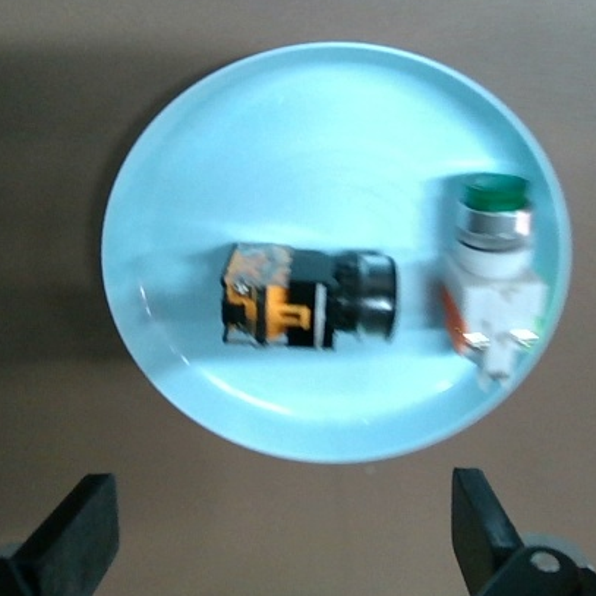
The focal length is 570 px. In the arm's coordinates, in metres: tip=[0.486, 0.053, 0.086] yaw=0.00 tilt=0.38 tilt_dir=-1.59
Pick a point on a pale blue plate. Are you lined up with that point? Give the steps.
Pale blue plate: at (324, 145)
Going straight down, the gripper lands at: (298, 356)
Error right in the image: about 0.011 m
Error up in the image: about 0.074 m
Image right, in the arm's axes = (cos(yaw), sin(yaw)) = (cos(0.00), sin(0.00)) = (1.000, 0.000)
Image up, in the arm's axes = (-sin(yaw), cos(yaw)) = (0.000, 1.000)
Move = error right * image right + error up * image up = 0.011 * (1.000, 0.000) + 0.074 * (0.000, 1.000) = (0.011, 0.074) m
Target = tip + move = (0.486, 0.053) + (0.011, 0.074) = (0.497, 0.127) m
Distance to move = sqrt(0.011^2 + 0.074^2) = 0.075 m
Lined up (within 0.02 m)? 0.075 >= 0.02, so no
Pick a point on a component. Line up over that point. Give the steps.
Component: at (292, 298)
Going straight down, the gripper lands at: (298, 356)
Error right in the image: about -0.002 m
Error up in the image: about 0.025 m
Image right, in the arm's axes = (cos(yaw), sin(yaw)) = (cos(0.00), sin(0.00)) = (1.000, 0.000)
Image up, in the arm's axes = (-sin(yaw), cos(yaw)) = (0.000, 1.000)
Move = error right * image right + error up * image up = -0.002 * (1.000, 0.000) + 0.025 * (0.000, 1.000) = (-0.002, 0.025) m
Target = tip + move = (0.486, 0.053) + (-0.002, 0.025) = (0.484, 0.078) m
Distance to move = sqrt((-0.002)^2 + 0.025^2) = 0.025 m
Lined up already (within 0.02 m)? 0.025 >= 0.02, so no
